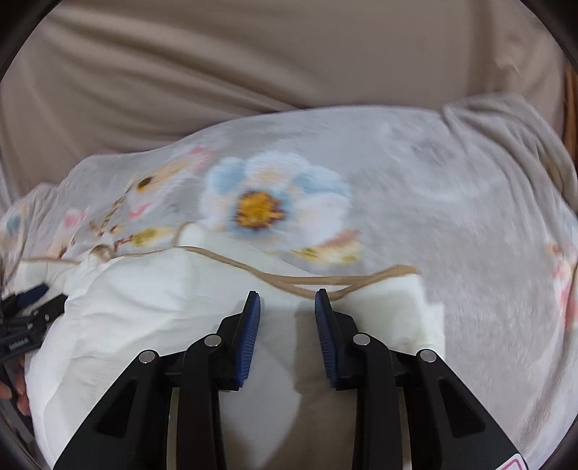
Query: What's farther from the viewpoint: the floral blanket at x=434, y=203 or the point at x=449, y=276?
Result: That would be the floral blanket at x=434, y=203.
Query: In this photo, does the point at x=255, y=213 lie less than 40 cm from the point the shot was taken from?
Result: yep
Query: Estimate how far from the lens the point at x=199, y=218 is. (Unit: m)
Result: Approximately 0.242 m.
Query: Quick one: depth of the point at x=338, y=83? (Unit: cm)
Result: 30.9 cm or so.
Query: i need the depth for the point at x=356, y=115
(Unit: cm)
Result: Around 32.6 cm.
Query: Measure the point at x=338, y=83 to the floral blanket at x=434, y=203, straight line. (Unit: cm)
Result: They're about 26.7 cm apart.
